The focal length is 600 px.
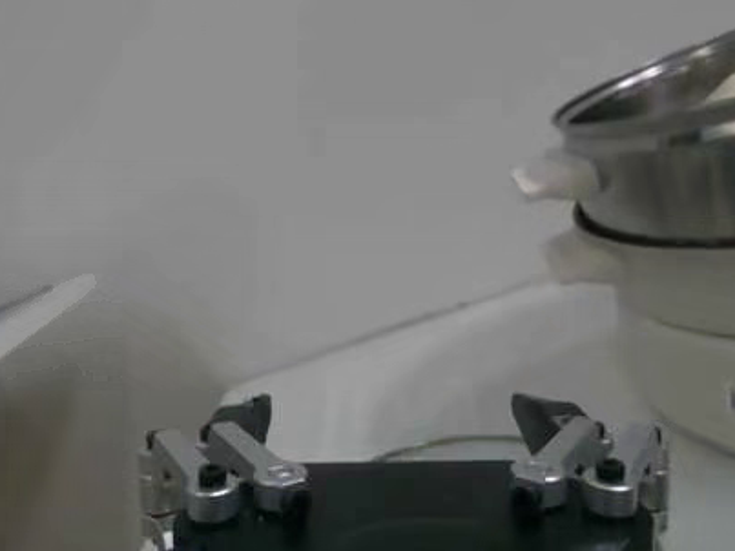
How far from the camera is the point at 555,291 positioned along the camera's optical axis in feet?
2.240

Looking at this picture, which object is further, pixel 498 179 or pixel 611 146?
pixel 498 179

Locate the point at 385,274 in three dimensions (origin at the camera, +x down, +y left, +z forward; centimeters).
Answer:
(-0.1, -2.2, 73.3)

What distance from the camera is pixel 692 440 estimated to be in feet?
1.272

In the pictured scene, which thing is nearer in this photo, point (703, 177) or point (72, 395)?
point (703, 177)

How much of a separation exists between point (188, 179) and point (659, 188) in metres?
0.537

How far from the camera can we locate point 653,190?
31.9 centimetres

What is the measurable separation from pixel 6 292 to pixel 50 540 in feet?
1.227

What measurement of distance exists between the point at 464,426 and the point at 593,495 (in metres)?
0.358

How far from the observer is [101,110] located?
68.2cm

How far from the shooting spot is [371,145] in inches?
27.10

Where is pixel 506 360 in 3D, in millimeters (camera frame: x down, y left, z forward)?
(81, -132, 576)

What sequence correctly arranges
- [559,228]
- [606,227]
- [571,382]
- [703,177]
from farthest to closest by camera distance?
[559,228]
[571,382]
[606,227]
[703,177]

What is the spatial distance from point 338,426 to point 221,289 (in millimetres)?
258

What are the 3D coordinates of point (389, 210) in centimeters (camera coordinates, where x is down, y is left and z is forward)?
(-7.7, -2.6, 71.0)

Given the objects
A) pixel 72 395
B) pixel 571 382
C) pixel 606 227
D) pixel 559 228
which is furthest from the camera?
pixel 72 395

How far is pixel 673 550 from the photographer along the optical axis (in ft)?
1.061

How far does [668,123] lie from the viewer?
291 mm

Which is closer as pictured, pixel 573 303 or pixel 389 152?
pixel 573 303

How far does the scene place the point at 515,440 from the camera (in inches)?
18.04

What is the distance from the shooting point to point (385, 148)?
0.689 meters

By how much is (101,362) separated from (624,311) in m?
0.643

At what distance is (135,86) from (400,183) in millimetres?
322
